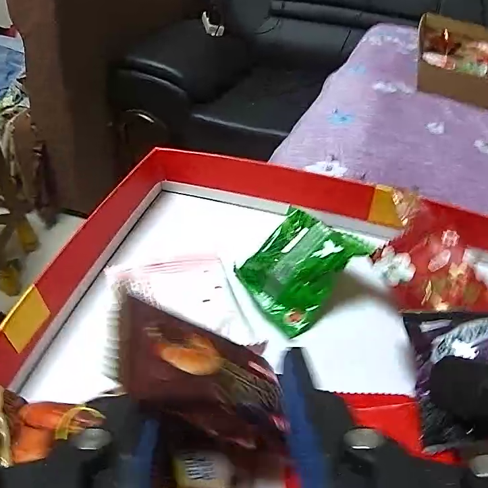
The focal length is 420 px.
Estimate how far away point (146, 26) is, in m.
1.261
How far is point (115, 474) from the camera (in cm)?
7.2
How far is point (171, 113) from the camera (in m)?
1.217
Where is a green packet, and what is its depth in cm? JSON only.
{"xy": [289, 276], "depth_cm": 17.7}
